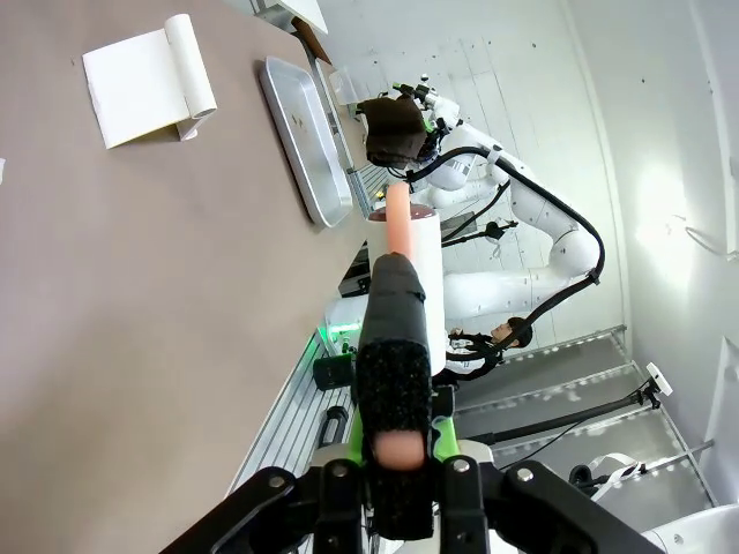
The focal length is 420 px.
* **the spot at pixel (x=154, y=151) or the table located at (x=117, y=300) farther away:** The spot at pixel (x=154, y=151).
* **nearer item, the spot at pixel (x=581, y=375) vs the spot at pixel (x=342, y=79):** The spot at pixel (x=342, y=79).
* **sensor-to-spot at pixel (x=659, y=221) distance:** 2.68 m.
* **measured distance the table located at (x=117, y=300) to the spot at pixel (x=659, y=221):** 3.45 m.
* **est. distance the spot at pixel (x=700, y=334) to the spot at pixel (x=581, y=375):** 1.57 m.
